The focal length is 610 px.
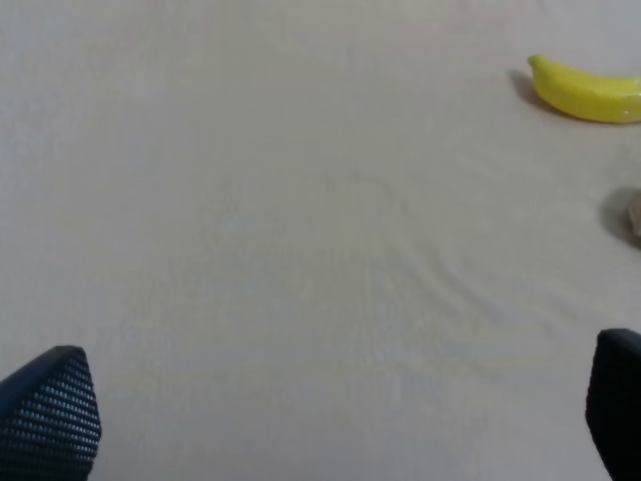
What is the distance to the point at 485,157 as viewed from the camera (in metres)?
0.482

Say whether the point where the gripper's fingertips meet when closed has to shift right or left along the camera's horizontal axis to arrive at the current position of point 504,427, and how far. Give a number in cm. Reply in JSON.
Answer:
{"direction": "right", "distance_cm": 10.3}

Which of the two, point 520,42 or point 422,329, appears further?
point 520,42

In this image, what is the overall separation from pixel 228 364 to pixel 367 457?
100 mm

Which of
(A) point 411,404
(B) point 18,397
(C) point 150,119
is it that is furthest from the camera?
(C) point 150,119

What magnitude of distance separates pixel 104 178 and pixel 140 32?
6.61 inches

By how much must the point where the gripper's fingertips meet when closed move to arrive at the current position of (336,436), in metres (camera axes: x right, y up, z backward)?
(0.004, -0.086, -0.238)

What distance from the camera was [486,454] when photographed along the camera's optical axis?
35.5cm

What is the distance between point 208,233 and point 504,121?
0.845 ft

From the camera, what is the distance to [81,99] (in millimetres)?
503

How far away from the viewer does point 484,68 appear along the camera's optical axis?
539 mm

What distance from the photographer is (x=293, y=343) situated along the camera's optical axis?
39.0 cm

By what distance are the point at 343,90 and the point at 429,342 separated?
0.774 ft

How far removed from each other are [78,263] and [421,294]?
233 mm

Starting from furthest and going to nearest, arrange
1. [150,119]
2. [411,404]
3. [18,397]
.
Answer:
[150,119] → [411,404] → [18,397]

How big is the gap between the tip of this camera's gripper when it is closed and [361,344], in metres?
0.274

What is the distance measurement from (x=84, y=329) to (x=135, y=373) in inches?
1.86

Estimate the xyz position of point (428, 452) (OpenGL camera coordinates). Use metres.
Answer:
(0.060, -0.121, -0.354)

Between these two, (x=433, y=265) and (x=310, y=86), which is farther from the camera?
(x=310, y=86)

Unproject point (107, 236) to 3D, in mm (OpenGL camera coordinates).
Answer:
(-151, 3, -430)

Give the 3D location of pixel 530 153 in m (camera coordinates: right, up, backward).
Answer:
(0.163, 0.070, -0.486)

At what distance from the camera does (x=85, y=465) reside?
115 mm

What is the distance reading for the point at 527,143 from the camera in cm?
49.2

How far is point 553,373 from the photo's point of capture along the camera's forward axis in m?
0.384

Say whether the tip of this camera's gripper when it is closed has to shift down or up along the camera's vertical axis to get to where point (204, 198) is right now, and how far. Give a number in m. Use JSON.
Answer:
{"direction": "up", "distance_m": 0.060}

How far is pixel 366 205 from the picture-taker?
45.2 cm

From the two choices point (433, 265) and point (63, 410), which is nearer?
point (63, 410)
